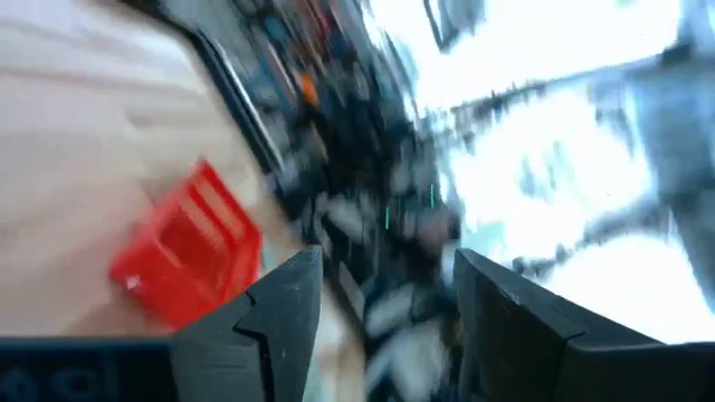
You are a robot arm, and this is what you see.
(1) Find the distance between pixel (430,74) and the camera. (in feet)
Solution: 9.4 feet
(2) Is the camera closer to pixel (583,270) than to pixel (463,53)? Reply YES or NO.
Solution: YES
(3) What's the depth of pixel (36,64) in this frame? (in feet)
Solution: 1.0 feet
(4) What is the distance between pixel (29,222) and pixel (463,53), measured point to point? (in feet)
Solution: 9.9 feet
(5) What's the distance to pixel (640,114) from the camera position? (in feet)
Solution: 8.1 feet
